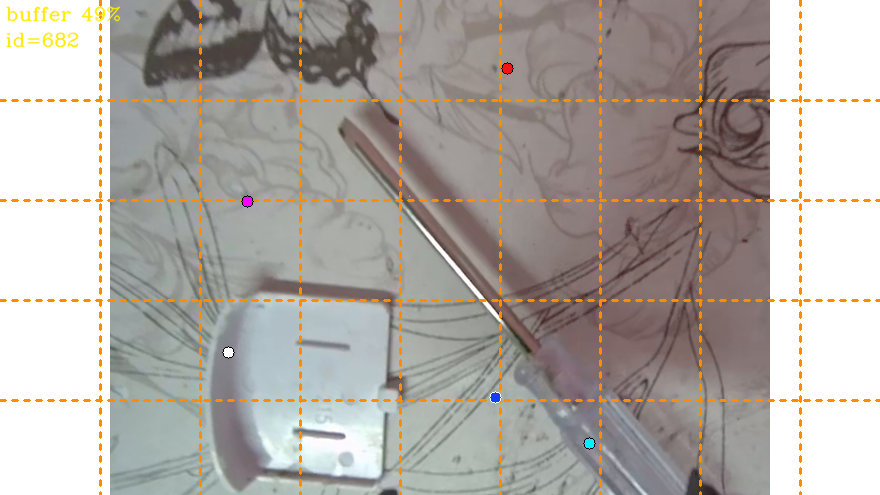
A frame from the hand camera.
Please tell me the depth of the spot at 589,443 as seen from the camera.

about 13 cm

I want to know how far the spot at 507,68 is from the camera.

about 13 cm

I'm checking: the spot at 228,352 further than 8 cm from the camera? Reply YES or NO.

YES

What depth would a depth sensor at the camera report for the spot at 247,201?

about 15 cm

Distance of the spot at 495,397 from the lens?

about 14 cm

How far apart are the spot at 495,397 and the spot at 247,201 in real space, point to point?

about 8 cm

